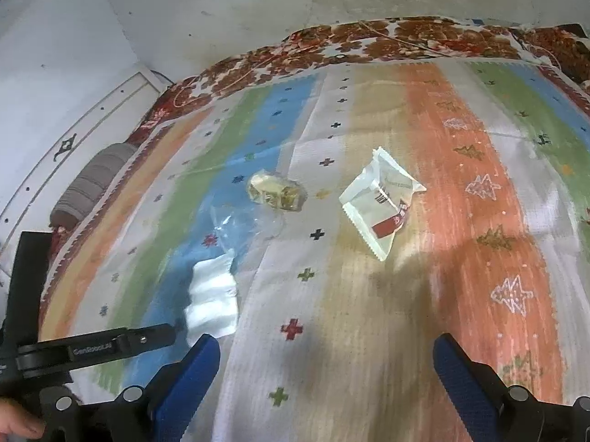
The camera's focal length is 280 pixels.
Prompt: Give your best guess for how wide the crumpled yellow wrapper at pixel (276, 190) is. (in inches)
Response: Approximately 1.6 inches.

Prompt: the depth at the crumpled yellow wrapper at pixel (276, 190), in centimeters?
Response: Depth: 32.5 centimeters.

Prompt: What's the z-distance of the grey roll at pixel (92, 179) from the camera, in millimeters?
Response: Close to 665 millimeters.

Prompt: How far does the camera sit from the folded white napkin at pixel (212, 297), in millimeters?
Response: Around 271 millimeters.

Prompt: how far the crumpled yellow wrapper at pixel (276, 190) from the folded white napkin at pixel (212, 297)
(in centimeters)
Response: 14.5 centimeters or so.

